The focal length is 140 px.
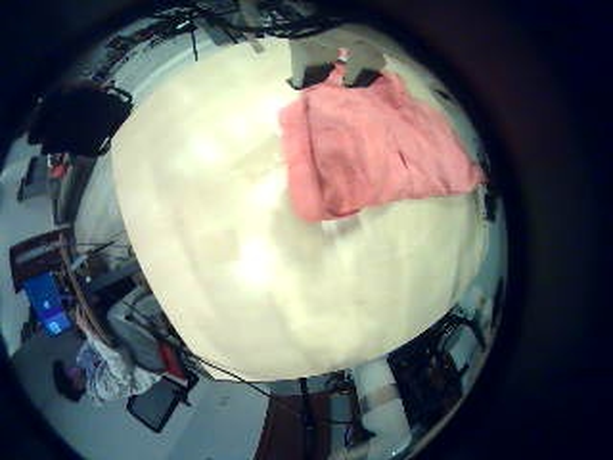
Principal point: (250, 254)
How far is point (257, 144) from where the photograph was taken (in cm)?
16.4

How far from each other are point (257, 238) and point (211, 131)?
181 mm

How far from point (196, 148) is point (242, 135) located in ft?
0.25

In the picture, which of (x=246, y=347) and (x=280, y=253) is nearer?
(x=280, y=253)

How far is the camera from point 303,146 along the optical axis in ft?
0.39

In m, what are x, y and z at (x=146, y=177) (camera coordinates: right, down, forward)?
(-0.201, -0.151, 0.217)

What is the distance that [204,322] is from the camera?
0.27 metres

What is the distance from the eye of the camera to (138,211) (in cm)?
24.2

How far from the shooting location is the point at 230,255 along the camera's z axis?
217mm

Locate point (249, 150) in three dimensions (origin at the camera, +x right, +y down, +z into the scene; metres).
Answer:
(0.000, -0.143, 0.168)

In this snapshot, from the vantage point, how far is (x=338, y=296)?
0.19 metres

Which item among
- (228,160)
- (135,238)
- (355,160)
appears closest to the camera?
(355,160)

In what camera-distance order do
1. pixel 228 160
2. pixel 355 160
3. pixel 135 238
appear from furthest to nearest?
pixel 135 238
pixel 228 160
pixel 355 160

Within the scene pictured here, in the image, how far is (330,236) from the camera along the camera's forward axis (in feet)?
0.58

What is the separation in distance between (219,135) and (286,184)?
4.99 inches

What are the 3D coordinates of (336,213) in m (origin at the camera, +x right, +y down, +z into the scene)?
(0.084, -0.040, 0.124)

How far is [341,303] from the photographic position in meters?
0.20

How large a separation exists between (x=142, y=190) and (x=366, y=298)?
1.465ft

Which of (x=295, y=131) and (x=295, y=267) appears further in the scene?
(x=295, y=267)

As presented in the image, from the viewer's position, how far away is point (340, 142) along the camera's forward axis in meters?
0.10

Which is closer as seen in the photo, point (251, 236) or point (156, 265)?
point (251, 236)

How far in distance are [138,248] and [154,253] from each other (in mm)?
54

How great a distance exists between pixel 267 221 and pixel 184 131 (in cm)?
21.0
